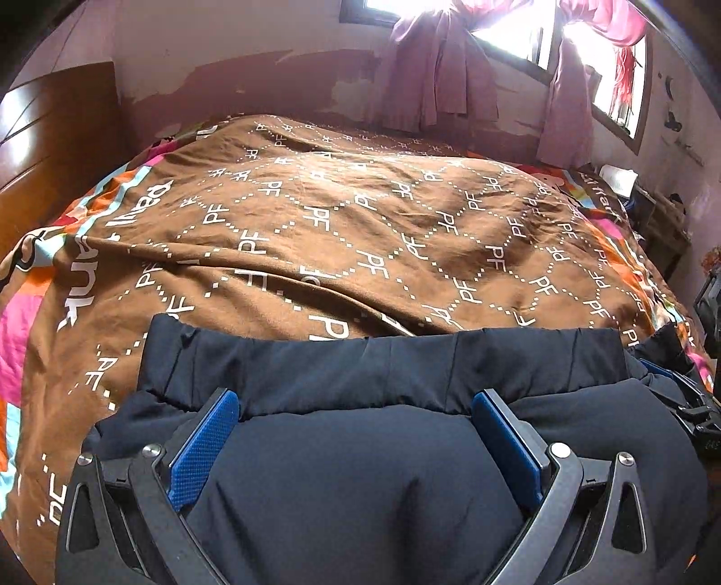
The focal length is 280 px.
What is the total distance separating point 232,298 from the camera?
0.559ft

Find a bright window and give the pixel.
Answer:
(517, 32)

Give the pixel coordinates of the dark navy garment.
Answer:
(360, 472)

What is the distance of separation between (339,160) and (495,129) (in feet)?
2.898

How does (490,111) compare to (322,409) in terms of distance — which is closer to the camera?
(322,409)

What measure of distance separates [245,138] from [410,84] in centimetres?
58.4

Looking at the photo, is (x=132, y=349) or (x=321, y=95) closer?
(x=132, y=349)

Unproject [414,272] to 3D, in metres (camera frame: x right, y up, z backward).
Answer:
(0.054, 0.038, -0.254)

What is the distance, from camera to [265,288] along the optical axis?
18.5 cm

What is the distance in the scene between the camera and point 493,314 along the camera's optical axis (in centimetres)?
24.7

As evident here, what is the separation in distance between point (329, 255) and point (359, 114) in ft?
2.873

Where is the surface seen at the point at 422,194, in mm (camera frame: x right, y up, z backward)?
(88, 157, -335)

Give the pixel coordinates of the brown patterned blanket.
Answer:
(360, 224)

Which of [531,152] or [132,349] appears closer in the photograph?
[132,349]

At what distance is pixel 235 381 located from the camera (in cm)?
12.7

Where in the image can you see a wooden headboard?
[49,134]

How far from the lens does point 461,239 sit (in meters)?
0.300

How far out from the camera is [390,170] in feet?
1.175

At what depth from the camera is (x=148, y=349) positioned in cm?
12.2

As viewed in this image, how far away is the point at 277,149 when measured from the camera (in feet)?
1.663

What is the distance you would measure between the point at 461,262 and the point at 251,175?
278 millimetres

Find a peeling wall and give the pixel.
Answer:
(270, 76)
